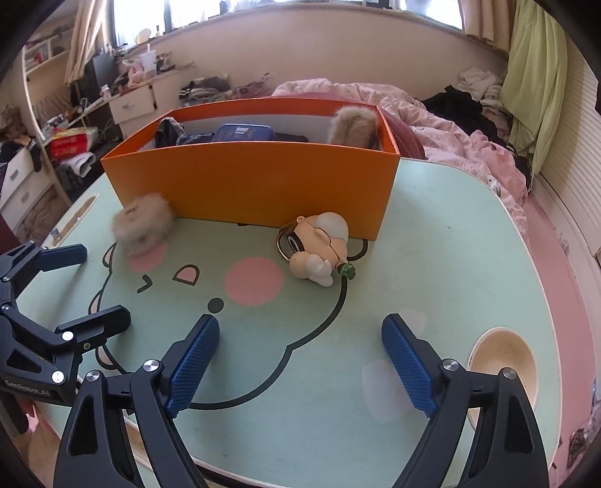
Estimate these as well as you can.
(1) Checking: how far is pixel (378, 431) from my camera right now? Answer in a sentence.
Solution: Its depth is about 8.3 cm.
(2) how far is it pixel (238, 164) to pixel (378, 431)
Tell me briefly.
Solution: Estimated: 16.6 cm.
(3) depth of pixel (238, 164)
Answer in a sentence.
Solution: That's 13.1 cm.
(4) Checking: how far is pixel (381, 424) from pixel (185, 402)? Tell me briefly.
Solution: 8.9 cm
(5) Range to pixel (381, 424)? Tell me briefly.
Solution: Close to 8.5 cm.
